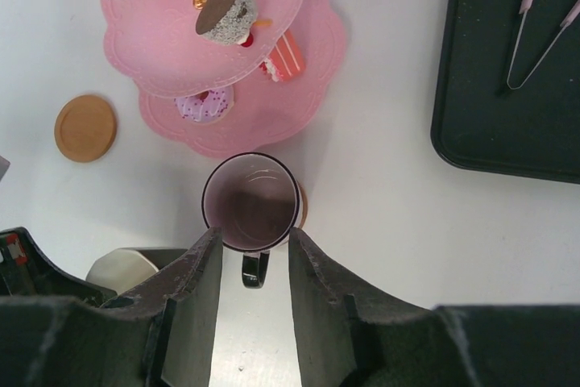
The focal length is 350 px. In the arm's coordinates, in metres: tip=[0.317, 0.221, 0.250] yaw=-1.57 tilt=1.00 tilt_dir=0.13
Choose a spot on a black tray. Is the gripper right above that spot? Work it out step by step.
Black tray: pixel (523, 132)
Spot straight below the gripper: (301, 229)
Error right in the image: about 0.228 m
Error up in the image: about 0.098 m
Image right, in the arm's axes = (cos(yaw), sin(yaw)) = (cos(-1.57), sin(-1.57)) = (0.001, -1.000)
Image up, in the arm's axes = (-sin(yaw), cos(yaw)) = (1.000, 0.001)
Move = error right * image right + error up * image up = 0.228 * (0.001, -1.000) + 0.098 * (1.000, 0.001) = (0.098, -0.228) m
New position = tip + move = (0.317, 0.221) + (0.098, -0.228) = (0.415, -0.007) m
Distance to move = sqrt(0.098^2 + (-0.228)^2) = 0.248 m
Lined up (within 0.02 m)? 0.248 >= 0.02, so no
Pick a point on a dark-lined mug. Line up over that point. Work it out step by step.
Dark-lined mug: pixel (254, 203)
Spot straight below the gripper: (301, 229)
Error right in the image: about -0.051 m
Error up in the image: about 0.029 m
Image right, in the arm's axes = (cos(yaw), sin(yaw)) = (cos(-1.57), sin(-1.57)) = (0.001, -1.000)
Image up, in the arm's axes = (-sin(yaw), cos(yaw)) = (1.000, 0.001)
Move = error right * image right + error up * image up = -0.051 * (0.001, -1.000) + 0.029 * (1.000, 0.001) = (0.029, 0.051) m
New position = tip + move = (0.317, 0.221) + (0.029, 0.051) = (0.346, 0.272) m
Distance to move = sqrt(0.029^2 + 0.051^2) = 0.059 m
Already lined up (within 0.02 m)? 0.059 >= 0.02, so no
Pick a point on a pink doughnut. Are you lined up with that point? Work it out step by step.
Pink doughnut: pixel (202, 108)
Spot straight below the gripper: (301, 229)
Error right in the image: about -0.106 m
Error up in the image: about 0.134 m
Image right, in the arm's axes = (cos(yaw), sin(yaw)) = (cos(-1.57), sin(-1.57)) = (0.001, -1.000)
Image up, in the arm's axes = (-sin(yaw), cos(yaw)) = (1.000, 0.001)
Move = error right * image right + error up * image up = -0.106 * (0.001, -1.000) + 0.134 * (1.000, 0.001) = (0.134, 0.106) m
New position = tip + move = (0.317, 0.221) + (0.134, 0.106) = (0.451, 0.327) m
Distance to move = sqrt(0.134^2 + 0.106^2) = 0.171 m
Lined up (within 0.02 m)? 0.171 >= 0.02, so no
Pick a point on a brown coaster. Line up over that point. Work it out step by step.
Brown coaster: pixel (86, 118)
Spot straight below the gripper: (301, 229)
Error right in the image: about -0.278 m
Error up in the image: about 0.143 m
Image right, in the arm's axes = (cos(yaw), sin(yaw)) = (cos(-1.57), sin(-1.57)) = (0.001, -1.000)
Image up, in the arm's axes = (-sin(yaw), cos(yaw)) = (1.000, 0.001)
Move = error right * image right + error up * image up = -0.278 * (0.001, -1.000) + 0.143 * (1.000, 0.001) = (0.143, 0.278) m
New position = tip + move = (0.317, 0.221) + (0.143, 0.278) = (0.460, 0.499) m
Distance to move = sqrt(0.143^2 + 0.278^2) = 0.313 m
Already lined up (within 0.02 m)? 0.313 >= 0.02, so no
